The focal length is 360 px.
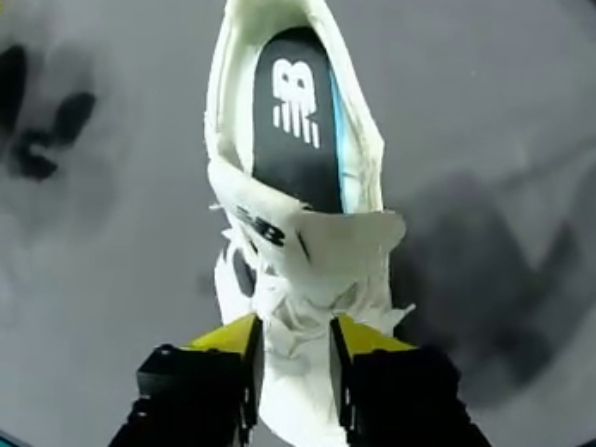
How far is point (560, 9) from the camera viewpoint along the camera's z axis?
258 millimetres

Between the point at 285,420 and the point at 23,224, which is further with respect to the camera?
the point at 23,224

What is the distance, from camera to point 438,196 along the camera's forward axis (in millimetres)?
251

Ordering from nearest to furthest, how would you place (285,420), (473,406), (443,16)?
(285,420) → (473,406) → (443,16)

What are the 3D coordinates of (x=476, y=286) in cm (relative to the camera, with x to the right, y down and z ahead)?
(13.1, 4.9, 24.5)

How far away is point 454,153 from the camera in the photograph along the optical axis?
0.253 metres

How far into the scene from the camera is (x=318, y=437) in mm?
188

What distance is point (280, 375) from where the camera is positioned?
0.608ft

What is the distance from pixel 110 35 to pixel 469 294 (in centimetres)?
37.7

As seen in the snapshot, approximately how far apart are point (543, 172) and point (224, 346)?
28.0 cm

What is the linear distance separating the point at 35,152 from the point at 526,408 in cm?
48.5

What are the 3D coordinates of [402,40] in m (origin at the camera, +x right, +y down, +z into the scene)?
(0.085, -0.148, 0.261)

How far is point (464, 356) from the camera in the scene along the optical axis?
241 millimetres

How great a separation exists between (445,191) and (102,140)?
0.275m

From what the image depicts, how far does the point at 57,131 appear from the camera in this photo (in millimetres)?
267

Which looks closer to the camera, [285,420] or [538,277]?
[285,420]

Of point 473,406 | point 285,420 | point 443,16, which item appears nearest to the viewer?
point 285,420

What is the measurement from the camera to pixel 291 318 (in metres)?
0.165

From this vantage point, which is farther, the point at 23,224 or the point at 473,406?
the point at 23,224

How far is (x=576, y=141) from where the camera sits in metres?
0.249

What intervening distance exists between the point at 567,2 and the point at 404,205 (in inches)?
12.21

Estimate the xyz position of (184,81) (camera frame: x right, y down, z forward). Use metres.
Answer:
(-0.092, -0.111, 0.265)

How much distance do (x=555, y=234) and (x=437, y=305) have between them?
0.120 m
